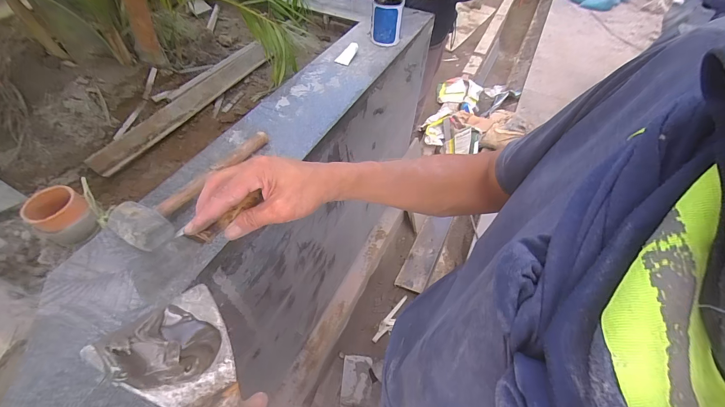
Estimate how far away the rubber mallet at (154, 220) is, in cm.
60.7
